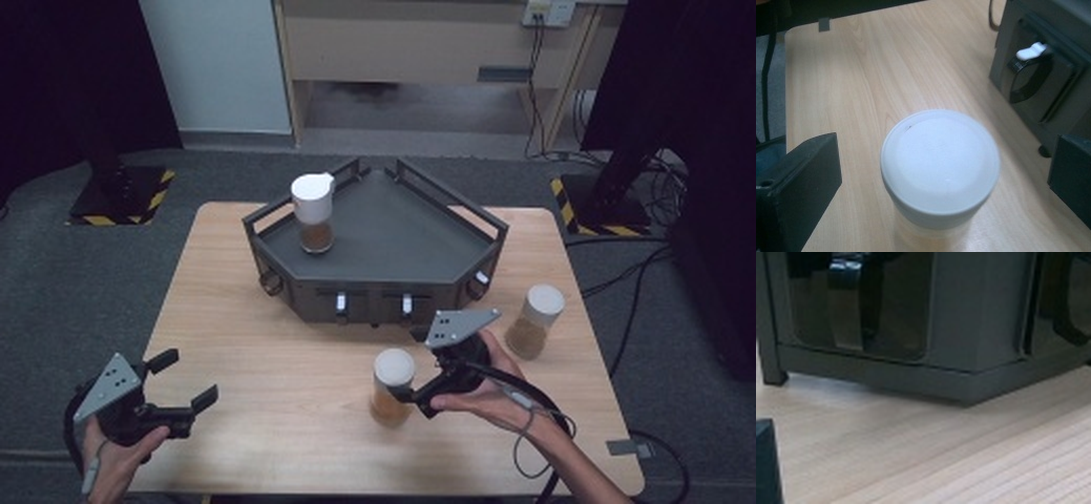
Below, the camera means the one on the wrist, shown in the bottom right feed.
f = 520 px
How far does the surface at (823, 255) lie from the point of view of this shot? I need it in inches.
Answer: Around 13 inches.
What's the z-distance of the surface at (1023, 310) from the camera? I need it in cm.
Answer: It's roughly 36 centimeters from the lens.
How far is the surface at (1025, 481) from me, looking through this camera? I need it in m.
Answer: The depth is 0.31 meters.
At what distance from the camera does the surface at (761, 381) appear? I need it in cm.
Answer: It's roughly 40 centimeters from the lens.
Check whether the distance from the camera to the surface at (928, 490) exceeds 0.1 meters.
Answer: Yes.
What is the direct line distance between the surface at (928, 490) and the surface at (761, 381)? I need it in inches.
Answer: Around 7 inches.
